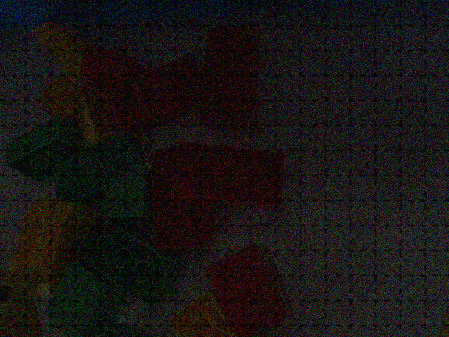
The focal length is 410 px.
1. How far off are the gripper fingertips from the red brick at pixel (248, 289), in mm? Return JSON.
{"value_mm": 128}
